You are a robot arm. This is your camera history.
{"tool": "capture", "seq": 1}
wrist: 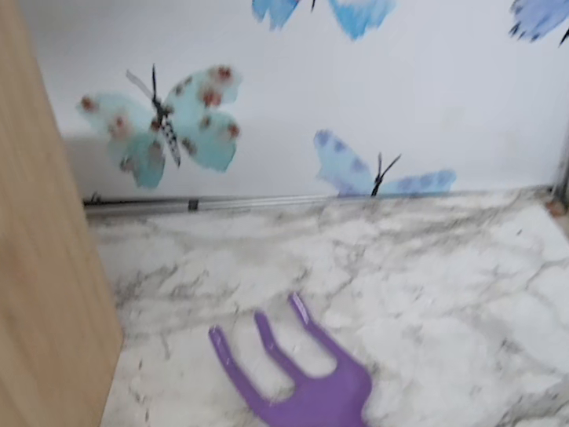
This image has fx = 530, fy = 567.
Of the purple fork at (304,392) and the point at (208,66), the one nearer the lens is the purple fork at (304,392).
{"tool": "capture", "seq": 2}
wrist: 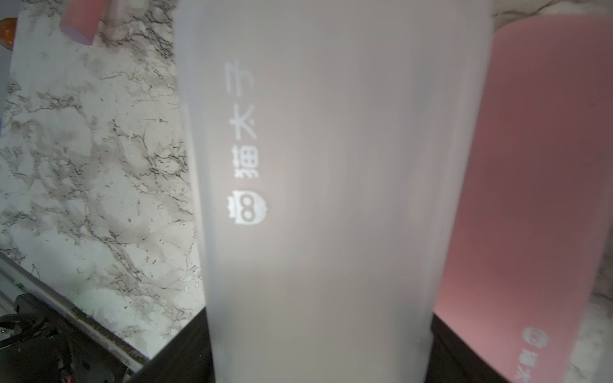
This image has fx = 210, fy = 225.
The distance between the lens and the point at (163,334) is 223 mm.
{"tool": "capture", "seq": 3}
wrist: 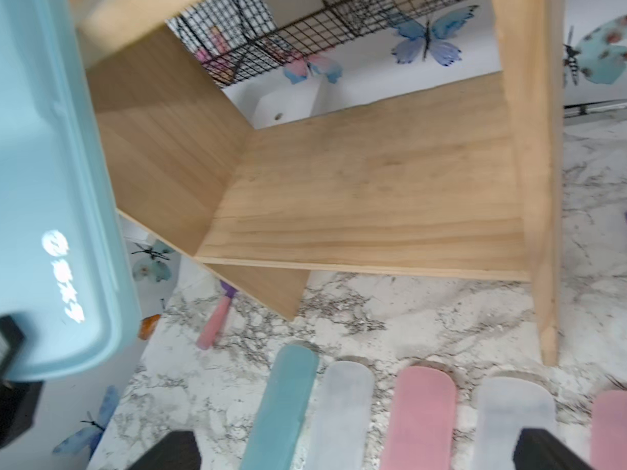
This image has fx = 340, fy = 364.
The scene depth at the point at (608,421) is 291 mm.
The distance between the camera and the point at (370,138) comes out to 377 mm.
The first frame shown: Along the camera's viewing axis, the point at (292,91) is 482 mm out.
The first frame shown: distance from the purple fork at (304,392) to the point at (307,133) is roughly 258 mm
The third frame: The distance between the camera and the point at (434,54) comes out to 544 mm.
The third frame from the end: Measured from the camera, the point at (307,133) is 500 mm away.
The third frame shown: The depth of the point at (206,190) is 460 mm.
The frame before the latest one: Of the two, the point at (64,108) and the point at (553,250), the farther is the point at (64,108).
